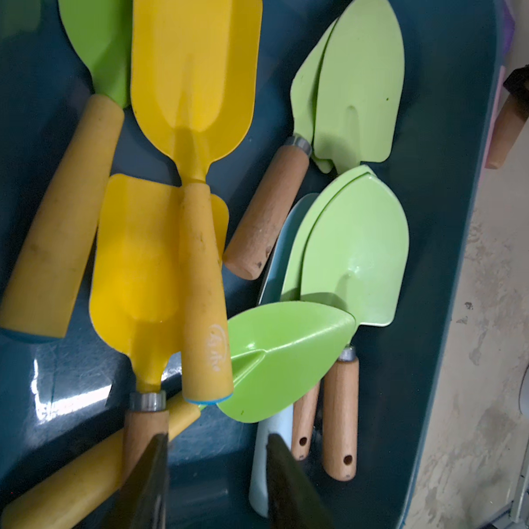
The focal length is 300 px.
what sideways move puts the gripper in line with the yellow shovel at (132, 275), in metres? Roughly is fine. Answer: Roughly 0.05 m left for the yellow shovel at (132, 275).
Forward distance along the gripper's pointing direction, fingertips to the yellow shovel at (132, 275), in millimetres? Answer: 70 mm along the approach axis.
